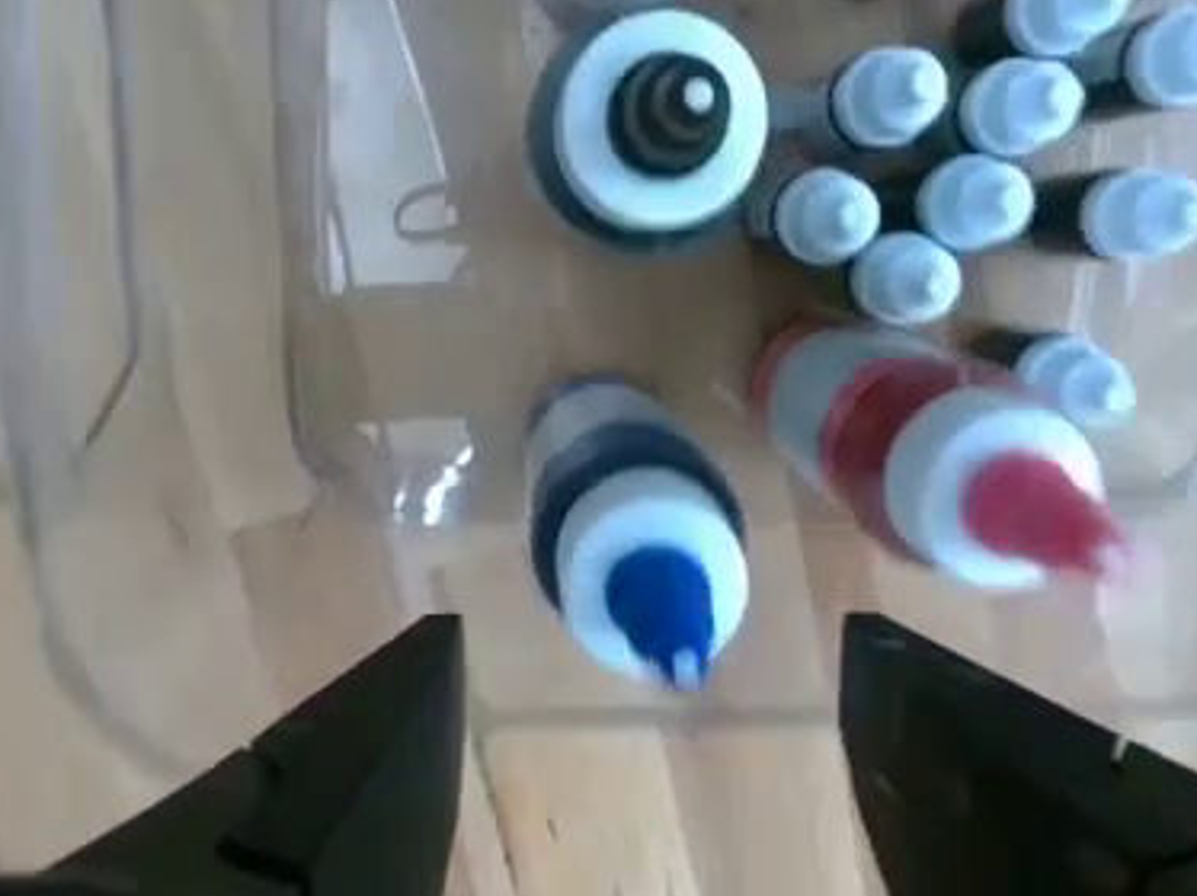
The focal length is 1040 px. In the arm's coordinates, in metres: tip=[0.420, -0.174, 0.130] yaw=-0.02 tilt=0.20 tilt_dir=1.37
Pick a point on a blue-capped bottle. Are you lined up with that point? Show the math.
Blue-capped bottle: pixel (635, 532)
Where the gripper would land: (633, 561)
Offset right in the picture ≈ 0.001 m
Offset up in the picture ≈ 0.004 m
Picture right, in the arm's axes = (cos(yaw), sin(yaw)) = (cos(-0.02), sin(-0.02)) = (1.000, -0.020)
Picture up, in the arm's axes = (-sin(yaw), cos(yaw)) = (0.020, 1.000)
Move = offset right * picture right + offset up * picture up = 0.001 * (1.000, -0.020) + 0.004 * (0.020, 1.000) = (0.001, 0.004) m
Goal = tip + move = (0.420, -0.174) + (0.001, 0.004) = (0.421, -0.170) m
Length of the move = sqrt(0.001^2 + 0.004^2) = 0.004 m
Lined up (within 0.02 m)? 0.004 < 0.02, so yes
